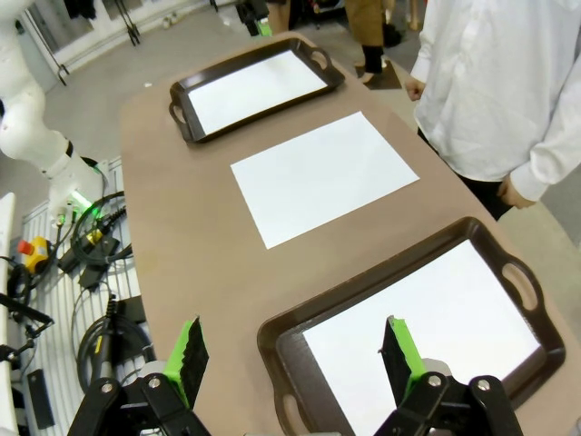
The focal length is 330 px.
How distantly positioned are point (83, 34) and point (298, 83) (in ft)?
12.94

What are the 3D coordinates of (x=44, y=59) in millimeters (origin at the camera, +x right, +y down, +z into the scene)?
(-3122, -2106, 2895)

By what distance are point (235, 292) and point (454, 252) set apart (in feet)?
1.14

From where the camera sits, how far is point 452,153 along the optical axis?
0.69m

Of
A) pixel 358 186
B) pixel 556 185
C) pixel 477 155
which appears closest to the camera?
pixel 358 186

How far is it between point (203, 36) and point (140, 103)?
101.80 inches

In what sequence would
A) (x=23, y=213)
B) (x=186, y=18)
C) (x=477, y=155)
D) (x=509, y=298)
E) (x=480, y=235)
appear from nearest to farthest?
(x=509, y=298), (x=480, y=235), (x=477, y=155), (x=23, y=213), (x=186, y=18)

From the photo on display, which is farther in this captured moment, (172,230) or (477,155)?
(477,155)

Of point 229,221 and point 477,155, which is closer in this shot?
point 229,221

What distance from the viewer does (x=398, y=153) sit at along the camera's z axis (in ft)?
1.94

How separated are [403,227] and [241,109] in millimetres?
455

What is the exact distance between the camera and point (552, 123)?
1.437 ft

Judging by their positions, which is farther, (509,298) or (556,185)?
(556,185)

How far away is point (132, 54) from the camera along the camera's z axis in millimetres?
2998

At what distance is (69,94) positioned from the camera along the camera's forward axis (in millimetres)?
2870

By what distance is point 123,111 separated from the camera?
2.717 ft

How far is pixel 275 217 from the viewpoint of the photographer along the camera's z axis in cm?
55.7

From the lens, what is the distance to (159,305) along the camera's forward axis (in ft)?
1.66

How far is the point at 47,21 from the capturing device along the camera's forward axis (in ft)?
8.36

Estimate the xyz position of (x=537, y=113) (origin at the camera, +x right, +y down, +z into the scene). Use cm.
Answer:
(45.6, -20.7, 45.8)

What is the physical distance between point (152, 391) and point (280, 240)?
449 millimetres

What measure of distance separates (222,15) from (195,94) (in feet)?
10.02

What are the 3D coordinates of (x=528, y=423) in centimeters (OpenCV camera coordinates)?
(34.2, 28.5, 31.6)
